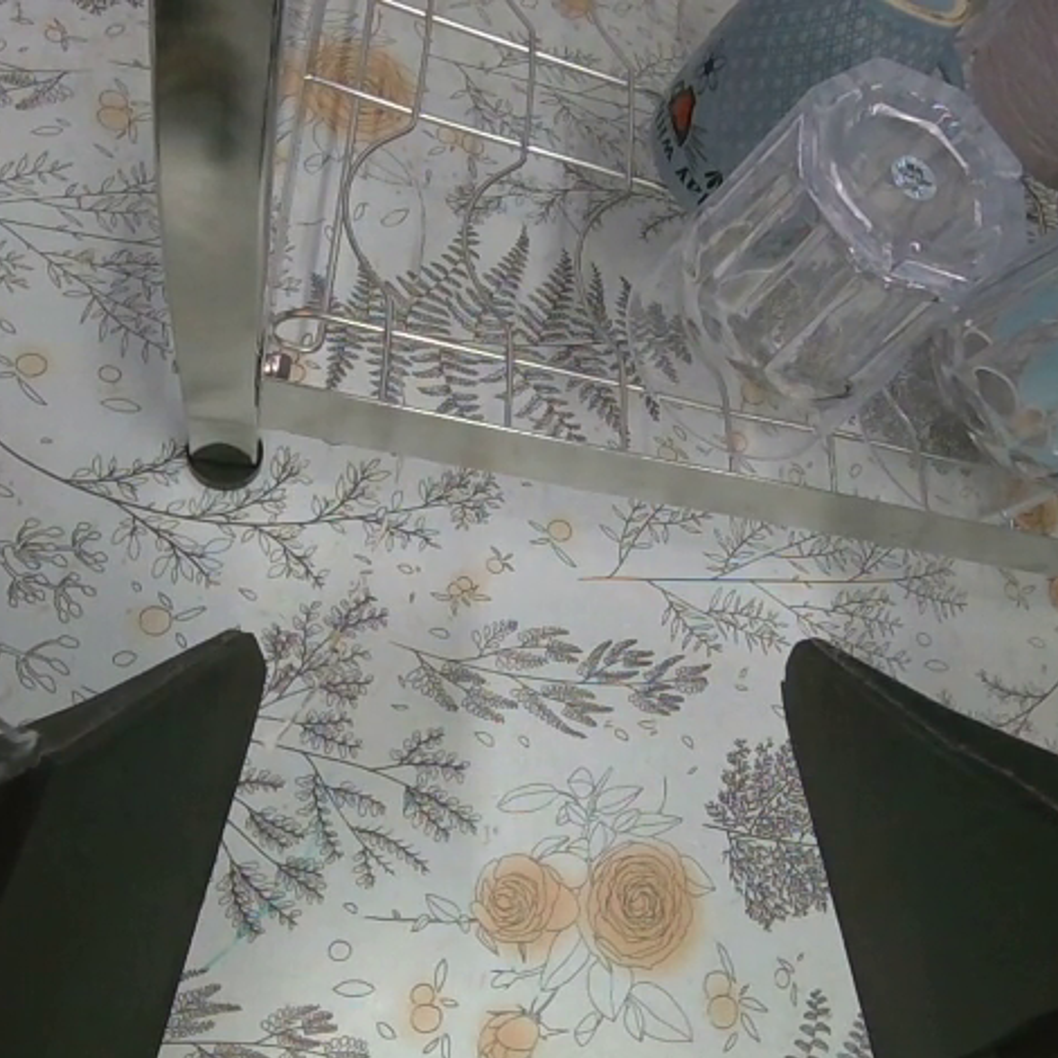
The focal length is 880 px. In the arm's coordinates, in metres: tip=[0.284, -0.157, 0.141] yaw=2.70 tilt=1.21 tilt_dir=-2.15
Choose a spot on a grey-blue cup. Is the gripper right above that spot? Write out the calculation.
Grey-blue cup: pixel (770, 50)
Where the gripper would land: (374, 736)
Gap right in the picture ≈ 0.087 m
Gap up in the picture ≈ 0.191 m
Picture right, in the arm's axes = (cos(yaw), sin(yaw)) = (cos(2.70), sin(2.70)) = (-0.904, 0.427)
Picture up, in the arm's axes = (-sin(yaw), cos(yaw)) = (-0.427, -0.904)
Move = gap right × picture right + gap up × picture up = 0.087 × (-0.904, 0.427) + 0.191 × (-0.427, -0.904) = (-0.160, -0.136) m
New position = tip + move = (0.284, -0.157) + (-0.160, -0.136) = (0.124, -0.293) m
Length of the move = √((-0.160)² + (-0.136)²) = 0.210 m
Lined up (within 0.02 m)? 0.210 ≥ 0.02, so no
